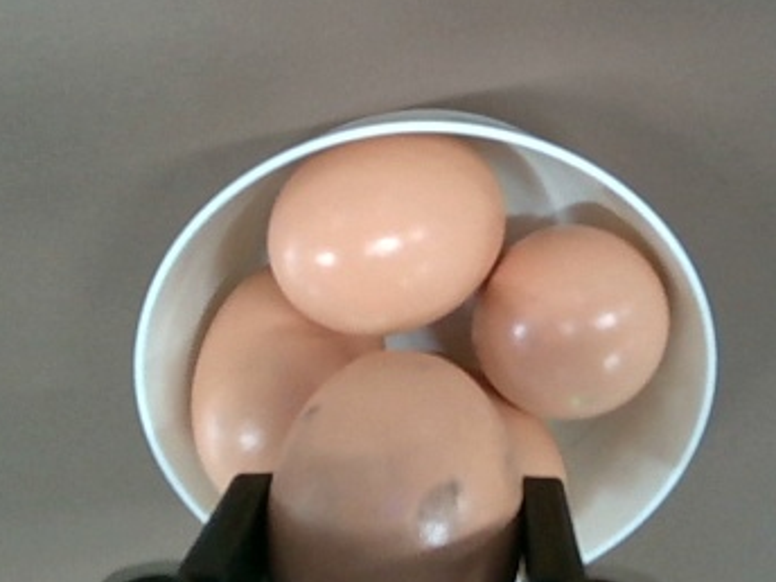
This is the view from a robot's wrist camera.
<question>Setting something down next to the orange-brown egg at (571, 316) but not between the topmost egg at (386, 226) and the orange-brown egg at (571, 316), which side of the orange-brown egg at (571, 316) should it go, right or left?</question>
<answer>right</answer>
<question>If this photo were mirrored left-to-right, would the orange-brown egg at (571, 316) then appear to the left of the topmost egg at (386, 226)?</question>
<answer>yes</answer>
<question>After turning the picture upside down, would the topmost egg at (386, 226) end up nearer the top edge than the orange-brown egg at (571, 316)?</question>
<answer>no</answer>
